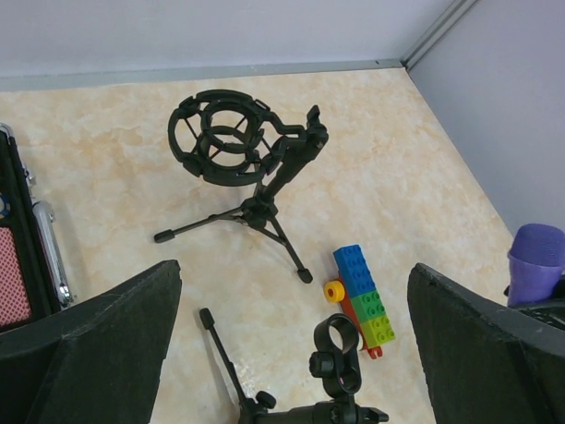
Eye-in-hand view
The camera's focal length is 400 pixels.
Operator: Figure out whether the purple mic lies left or right of the hand.
Robot: right
Operator: What lateral correction lines the TCP up with the black tripod stand at [333, 416]? Measure in metres. Roughly is fine.
Robot: right: 0.03
Operator: What's the camera depth reading for the purple mic? Measure in metres. Roughly is fine.
Robot: 0.37
